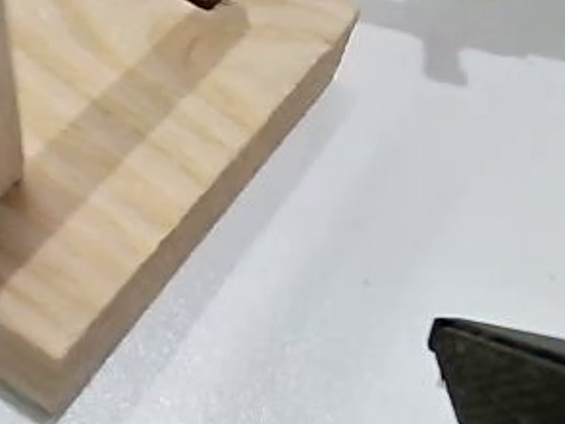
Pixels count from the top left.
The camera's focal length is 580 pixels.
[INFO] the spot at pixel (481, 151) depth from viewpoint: 20 cm
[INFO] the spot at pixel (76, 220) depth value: 12 cm
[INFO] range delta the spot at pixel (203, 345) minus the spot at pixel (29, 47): -2 cm
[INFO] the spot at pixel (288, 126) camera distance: 18 cm
